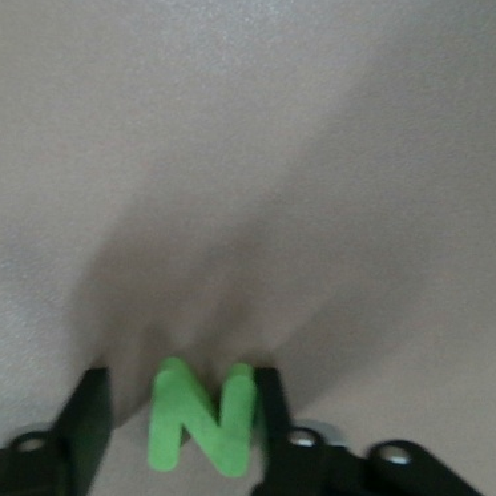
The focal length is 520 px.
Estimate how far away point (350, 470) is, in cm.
11.1
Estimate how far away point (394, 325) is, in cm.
15.3
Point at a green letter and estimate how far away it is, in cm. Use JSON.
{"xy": [180, 398], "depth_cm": 14.4}
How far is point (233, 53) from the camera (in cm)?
14.3
